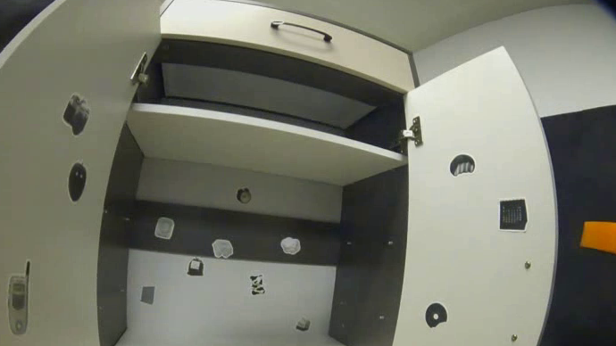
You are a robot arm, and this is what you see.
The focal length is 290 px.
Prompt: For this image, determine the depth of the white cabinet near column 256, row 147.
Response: The depth is 50.3 centimetres.

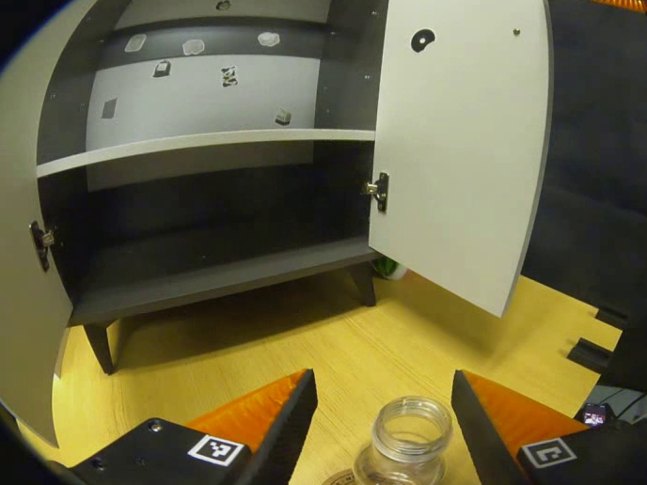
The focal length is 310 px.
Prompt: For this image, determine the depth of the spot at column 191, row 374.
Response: The depth is 36.2 centimetres.

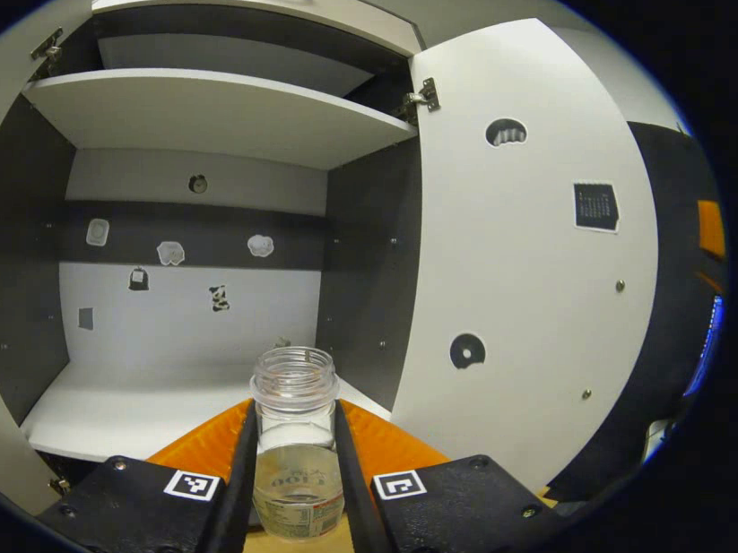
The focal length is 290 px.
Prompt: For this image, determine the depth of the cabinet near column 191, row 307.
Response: The depth is 39.9 centimetres.

